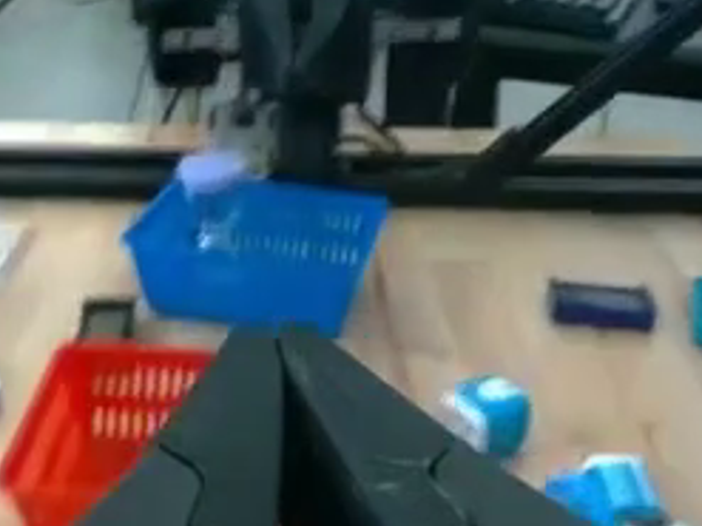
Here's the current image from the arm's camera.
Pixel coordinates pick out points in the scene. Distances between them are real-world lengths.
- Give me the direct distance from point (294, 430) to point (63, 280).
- 58.0 cm.
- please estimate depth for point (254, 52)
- 51.1 cm.
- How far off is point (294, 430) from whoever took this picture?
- 8.3 cm.
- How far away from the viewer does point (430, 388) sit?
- 55.4 cm.
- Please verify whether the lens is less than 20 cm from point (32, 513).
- No.
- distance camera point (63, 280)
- 62.8 cm.
